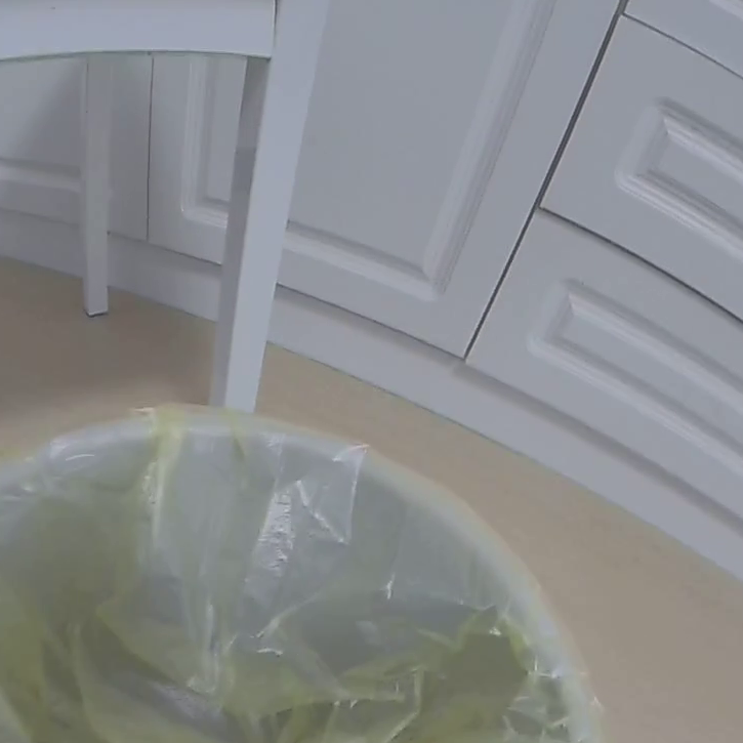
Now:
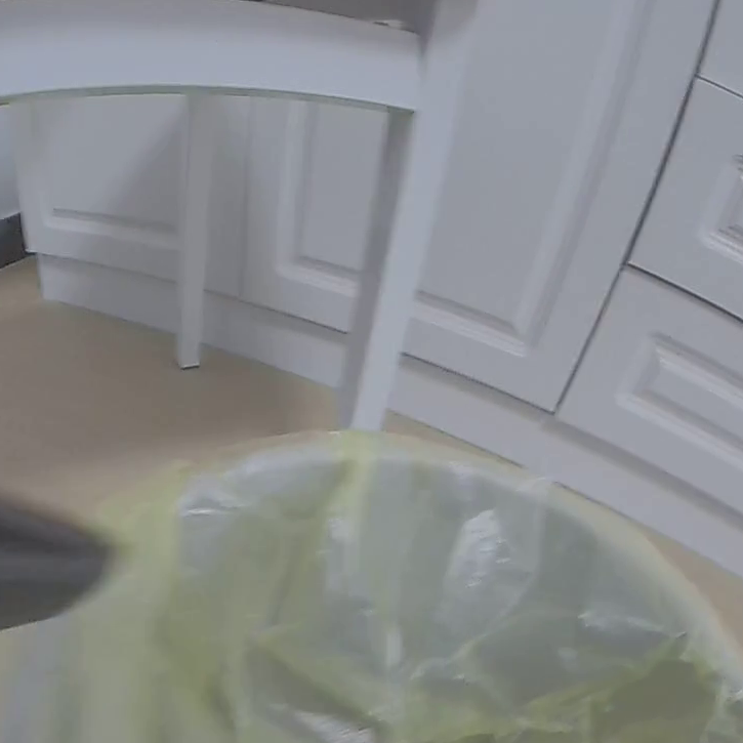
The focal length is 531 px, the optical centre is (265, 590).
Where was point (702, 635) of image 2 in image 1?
[517, 612]
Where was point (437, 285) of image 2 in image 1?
[342, 228]
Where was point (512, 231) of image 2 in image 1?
[419, 172]
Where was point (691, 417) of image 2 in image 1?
[603, 366]
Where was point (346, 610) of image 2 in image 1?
[166, 581]
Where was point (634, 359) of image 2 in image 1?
[546, 305]
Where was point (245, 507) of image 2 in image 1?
[49, 490]
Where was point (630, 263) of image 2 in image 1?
[542, 207]
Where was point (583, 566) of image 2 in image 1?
[398, 537]
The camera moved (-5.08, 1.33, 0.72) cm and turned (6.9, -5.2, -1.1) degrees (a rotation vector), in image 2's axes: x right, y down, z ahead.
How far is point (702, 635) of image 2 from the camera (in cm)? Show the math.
Same point in image 1: (517, 612)
Lens distortion: too large to triangulate
Estimated depth ~ 15.0 cm
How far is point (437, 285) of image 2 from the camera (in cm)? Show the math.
Same point in image 1: (342, 228)
Lens distortion: too large to triangulate
Estimated depth ~ 49.7 cm
